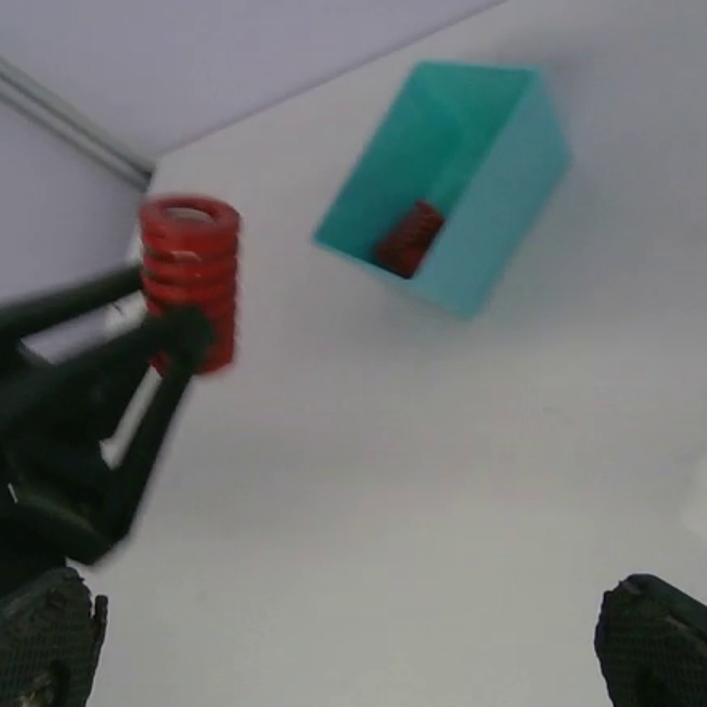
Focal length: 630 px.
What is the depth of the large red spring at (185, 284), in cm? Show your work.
Actual span ≈ 2.7 cm
Edge pixels: (144, 284), (235, 284)
Span in pixels = 235 - 144 = 91 px
Distance from the camera = focal length * actual span / span in pixels = 630 * 2.7 / 91 = 18.7 cm
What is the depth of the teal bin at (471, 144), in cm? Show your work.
Actual span ≈ 12.2 cm
Edge pixels: (379, 128), (533, 221)
Span in pixels = sqrt((533 - 379)^2 + (221 - 128)^2) = 180 px
Distance from the camera = focal length * actual span / span in pixels = 630 * 12.2 / 180 = 42.7 cm
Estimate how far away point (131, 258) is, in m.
0.818
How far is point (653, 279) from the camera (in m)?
0.351
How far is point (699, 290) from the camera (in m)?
0.333
